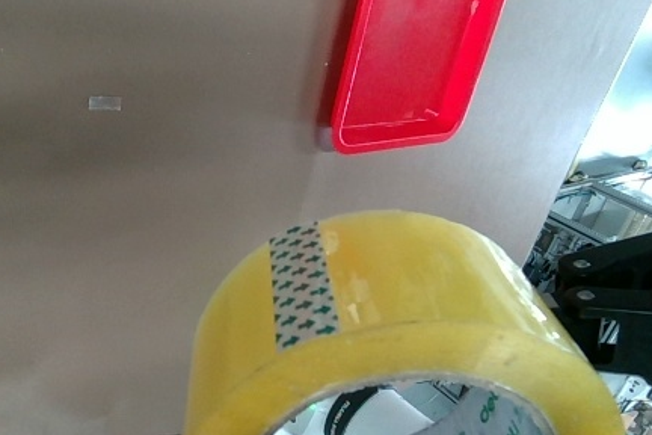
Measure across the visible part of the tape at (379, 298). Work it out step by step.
Physical size ≈ 9.7 cm
Opposite edges: (189, 395), (612, 397)
Apparent size = √((612 − 189)² + (397 − 395)²) = 423 px
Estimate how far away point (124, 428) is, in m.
0.792
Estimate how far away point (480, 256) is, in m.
0.140
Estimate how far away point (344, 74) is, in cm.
67.7
